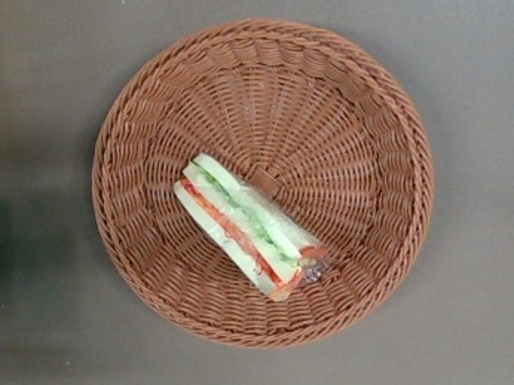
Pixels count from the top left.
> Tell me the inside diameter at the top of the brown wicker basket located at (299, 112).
roughly 0.28 metres
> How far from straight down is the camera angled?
roughly 17 degrees
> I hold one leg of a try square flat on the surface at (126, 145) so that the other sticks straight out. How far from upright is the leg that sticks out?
roughly 59 degrees
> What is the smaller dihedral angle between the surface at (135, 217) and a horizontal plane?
roughly 58 degrees
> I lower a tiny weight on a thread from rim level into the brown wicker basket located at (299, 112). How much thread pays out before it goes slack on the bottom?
roughly 0.04 metres
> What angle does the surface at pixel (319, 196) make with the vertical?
roughly 86 degrees
